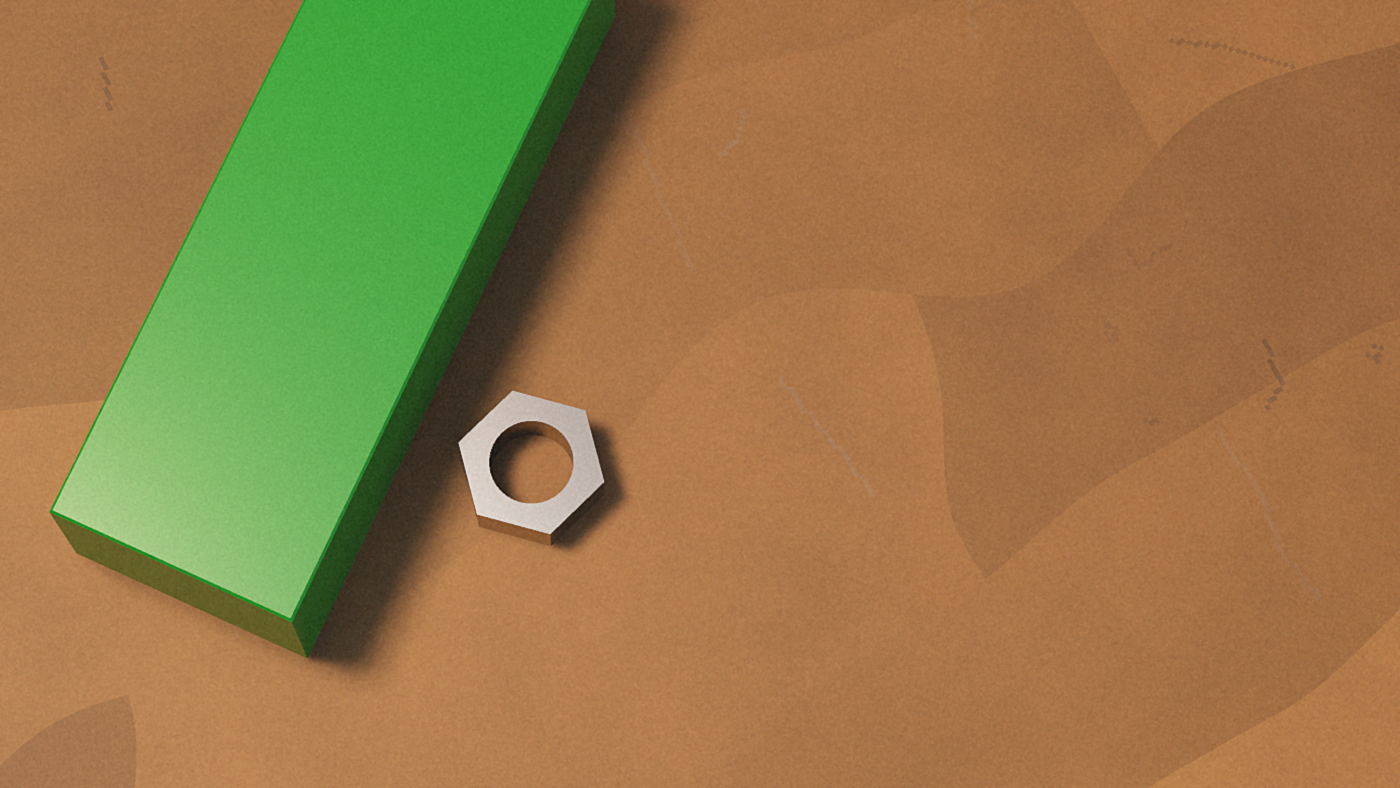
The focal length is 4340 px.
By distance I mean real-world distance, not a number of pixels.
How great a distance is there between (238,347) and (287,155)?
0.095ft

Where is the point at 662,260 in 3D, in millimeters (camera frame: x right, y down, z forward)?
(-6, -20, 654)

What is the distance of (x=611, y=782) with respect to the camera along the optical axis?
0.64m

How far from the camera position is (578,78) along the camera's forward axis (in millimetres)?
652

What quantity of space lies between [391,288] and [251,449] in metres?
0.03

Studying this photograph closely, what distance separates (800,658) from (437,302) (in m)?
0.08

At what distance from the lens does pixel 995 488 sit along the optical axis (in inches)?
25.51

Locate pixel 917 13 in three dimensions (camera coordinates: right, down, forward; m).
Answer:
(0.033, -0.058, 0.664)

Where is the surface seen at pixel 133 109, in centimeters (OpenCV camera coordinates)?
(-8.6, -4.3, 65.8)

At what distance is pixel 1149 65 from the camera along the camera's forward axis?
0.66 meters

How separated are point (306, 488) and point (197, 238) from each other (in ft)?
0.13

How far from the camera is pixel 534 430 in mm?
645

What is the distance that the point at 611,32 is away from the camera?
0.66 m

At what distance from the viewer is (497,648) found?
641 mm

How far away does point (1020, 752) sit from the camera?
0.64 metres

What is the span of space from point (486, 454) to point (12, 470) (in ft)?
0.23

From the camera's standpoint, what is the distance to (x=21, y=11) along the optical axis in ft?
2.17
